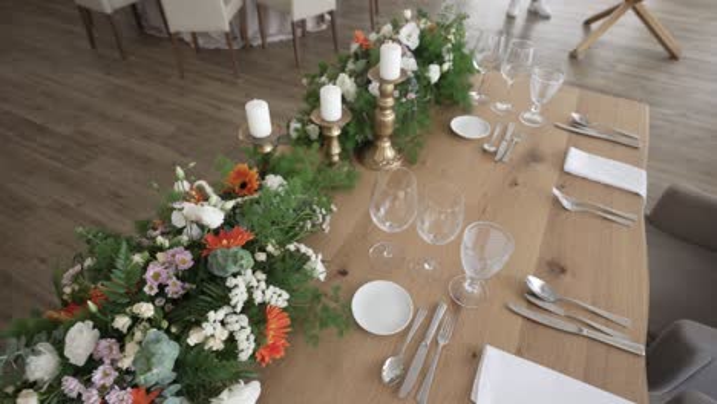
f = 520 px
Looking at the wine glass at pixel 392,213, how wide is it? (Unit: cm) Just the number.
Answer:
8.2
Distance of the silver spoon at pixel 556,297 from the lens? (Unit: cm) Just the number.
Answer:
88.4
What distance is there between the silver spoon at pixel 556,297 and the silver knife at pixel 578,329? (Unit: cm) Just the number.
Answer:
6.5
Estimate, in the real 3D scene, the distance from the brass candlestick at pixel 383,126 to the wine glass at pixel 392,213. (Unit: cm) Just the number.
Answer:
25.4
